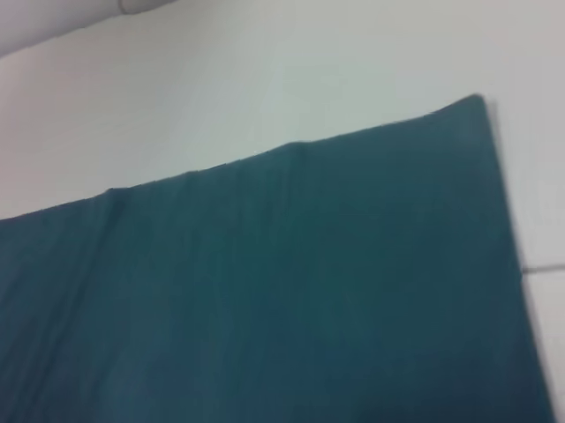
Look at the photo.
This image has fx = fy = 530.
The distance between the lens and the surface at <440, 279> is 0.329 m.
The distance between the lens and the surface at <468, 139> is 0.396 m.
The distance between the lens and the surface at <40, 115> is 0.736 m.
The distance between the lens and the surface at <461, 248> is 0.337 m.
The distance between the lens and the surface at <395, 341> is 0.313 m.
